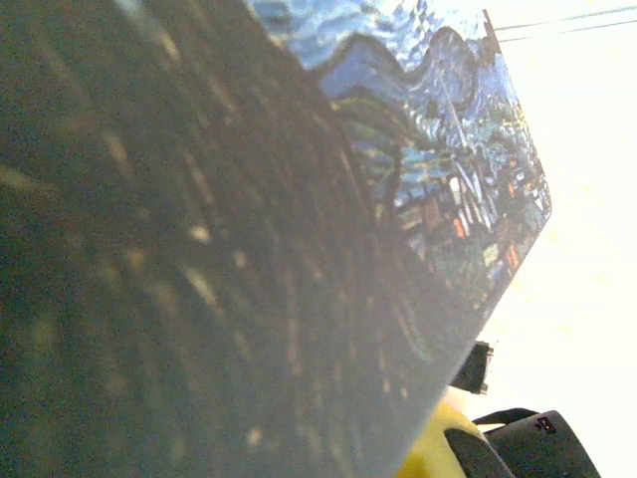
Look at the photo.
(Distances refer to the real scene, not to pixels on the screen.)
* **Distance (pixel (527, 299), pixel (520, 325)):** 4.1cm
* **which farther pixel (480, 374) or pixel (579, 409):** pixel (579, 409)
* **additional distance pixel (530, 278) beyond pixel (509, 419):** 35.5cm
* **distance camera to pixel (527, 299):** 60.1cm
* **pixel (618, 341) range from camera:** 57.3cm
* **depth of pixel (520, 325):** 59.9cm
